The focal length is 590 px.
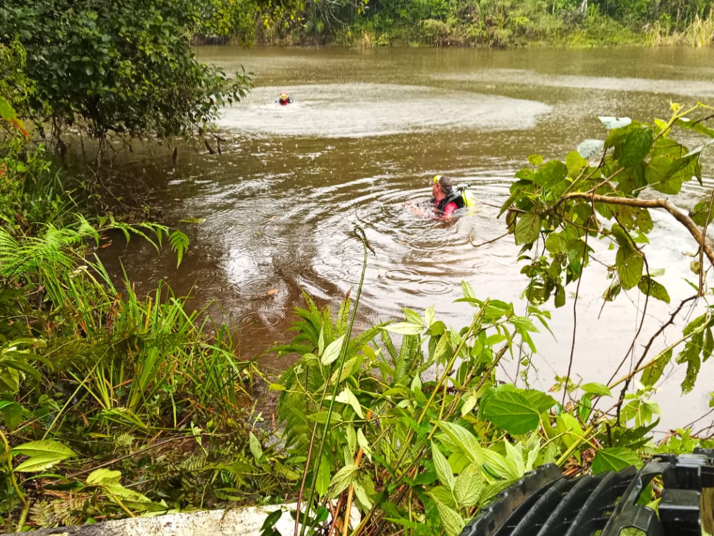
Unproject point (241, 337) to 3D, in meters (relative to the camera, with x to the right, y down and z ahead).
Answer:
(-0.92, 0.55, 4.61)

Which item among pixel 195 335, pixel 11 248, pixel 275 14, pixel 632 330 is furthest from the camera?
pixel 275 14

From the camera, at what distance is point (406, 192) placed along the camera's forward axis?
8442 mm

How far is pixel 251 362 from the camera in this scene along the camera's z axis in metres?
3.14

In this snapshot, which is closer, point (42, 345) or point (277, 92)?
point (42, 345)

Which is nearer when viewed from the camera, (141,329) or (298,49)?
(141,329)

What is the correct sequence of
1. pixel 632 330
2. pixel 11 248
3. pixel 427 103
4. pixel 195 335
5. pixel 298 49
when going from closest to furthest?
pixel 11 248 < pixel 195 335 < pixel 632 330 < pixel 427 103 < pixel 298 49

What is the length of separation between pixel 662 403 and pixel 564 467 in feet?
7.25

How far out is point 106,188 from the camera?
6.19 meters

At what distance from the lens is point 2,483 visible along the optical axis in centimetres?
205

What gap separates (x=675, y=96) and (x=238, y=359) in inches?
602

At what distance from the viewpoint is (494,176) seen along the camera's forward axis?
9301mm

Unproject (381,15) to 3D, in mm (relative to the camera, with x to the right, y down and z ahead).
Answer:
(1514, -15719, 36700)

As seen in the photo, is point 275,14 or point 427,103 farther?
point 427,103

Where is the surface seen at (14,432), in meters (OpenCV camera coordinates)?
(-1.19, 0.57, 1.99)

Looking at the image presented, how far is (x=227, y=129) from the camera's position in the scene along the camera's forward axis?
39.9ft

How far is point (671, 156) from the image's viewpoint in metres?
1.81

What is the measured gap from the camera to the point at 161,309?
3.68 m

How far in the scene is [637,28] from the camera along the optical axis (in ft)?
115

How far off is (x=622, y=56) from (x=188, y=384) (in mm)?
28633

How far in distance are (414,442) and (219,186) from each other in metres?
7.24

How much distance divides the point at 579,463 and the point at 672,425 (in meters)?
1.94

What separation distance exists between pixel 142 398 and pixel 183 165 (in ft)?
24.4
